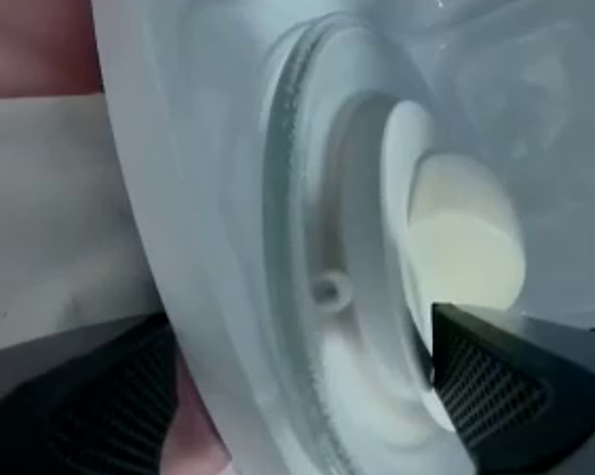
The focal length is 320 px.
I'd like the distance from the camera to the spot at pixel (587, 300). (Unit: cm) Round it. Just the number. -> 22
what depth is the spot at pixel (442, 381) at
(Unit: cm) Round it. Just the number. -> 9
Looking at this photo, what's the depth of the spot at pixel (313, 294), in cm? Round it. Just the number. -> 9
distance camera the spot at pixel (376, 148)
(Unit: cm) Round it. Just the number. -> 11
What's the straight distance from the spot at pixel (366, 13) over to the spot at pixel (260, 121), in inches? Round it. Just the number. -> 5
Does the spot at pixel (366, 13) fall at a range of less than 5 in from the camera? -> No
